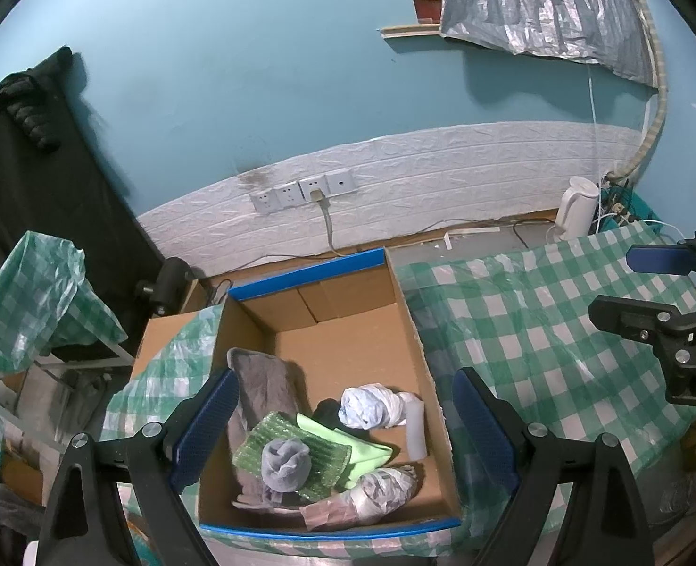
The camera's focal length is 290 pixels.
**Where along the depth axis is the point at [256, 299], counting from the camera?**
~39.0 cm.

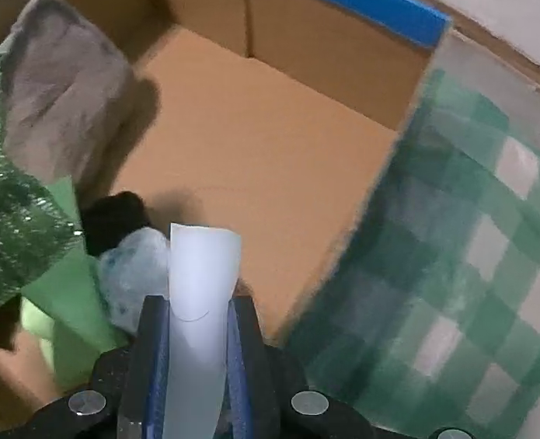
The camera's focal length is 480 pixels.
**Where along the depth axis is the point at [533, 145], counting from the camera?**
~29.8 cm.

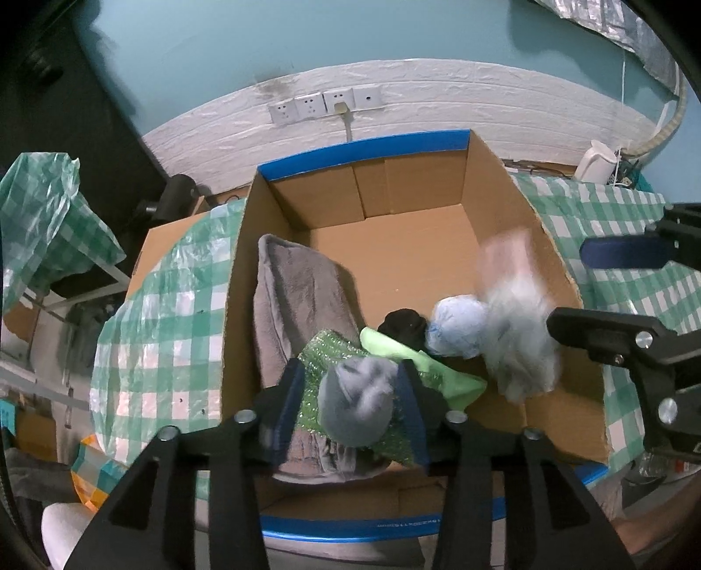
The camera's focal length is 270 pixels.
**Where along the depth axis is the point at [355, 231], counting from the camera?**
~31.5 cm.

